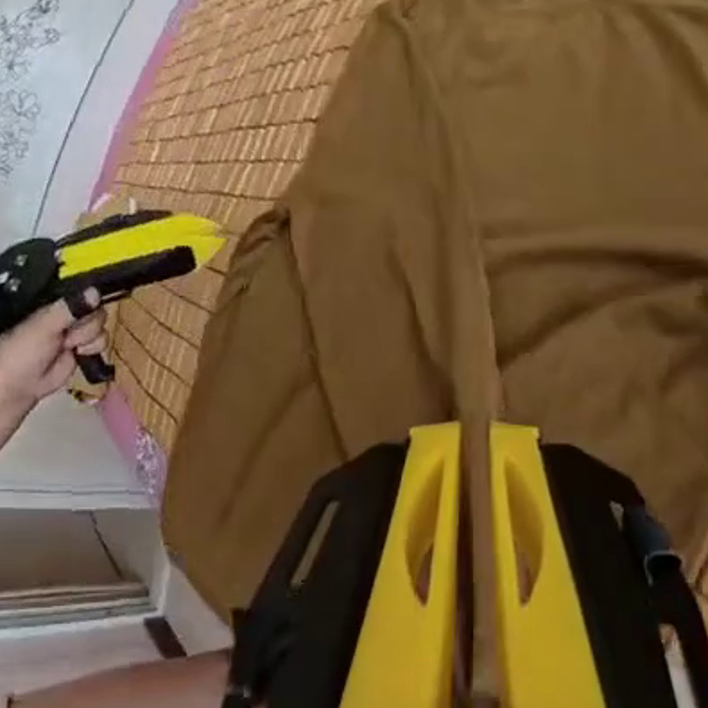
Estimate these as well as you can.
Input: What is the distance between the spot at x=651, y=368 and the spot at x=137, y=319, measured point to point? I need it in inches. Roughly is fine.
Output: 17
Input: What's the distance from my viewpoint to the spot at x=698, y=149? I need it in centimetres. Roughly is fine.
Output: 13
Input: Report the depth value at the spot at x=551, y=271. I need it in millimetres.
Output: 153
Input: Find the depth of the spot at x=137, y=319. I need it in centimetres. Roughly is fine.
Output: 46
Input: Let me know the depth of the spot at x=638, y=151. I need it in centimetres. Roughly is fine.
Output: 14
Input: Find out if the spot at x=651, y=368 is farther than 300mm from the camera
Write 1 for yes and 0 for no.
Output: 0
